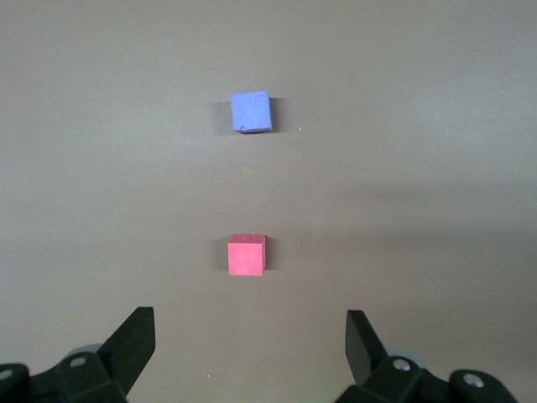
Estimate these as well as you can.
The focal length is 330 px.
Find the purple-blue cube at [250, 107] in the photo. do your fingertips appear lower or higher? lower
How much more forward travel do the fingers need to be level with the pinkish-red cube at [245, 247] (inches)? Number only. 15.7
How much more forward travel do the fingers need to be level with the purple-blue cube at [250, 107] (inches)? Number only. 15.0
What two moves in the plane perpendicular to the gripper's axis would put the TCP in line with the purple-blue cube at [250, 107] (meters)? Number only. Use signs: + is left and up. 0.024, 0.189
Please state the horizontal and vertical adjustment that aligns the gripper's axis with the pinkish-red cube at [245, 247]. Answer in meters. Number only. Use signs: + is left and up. 0.035, -0.046
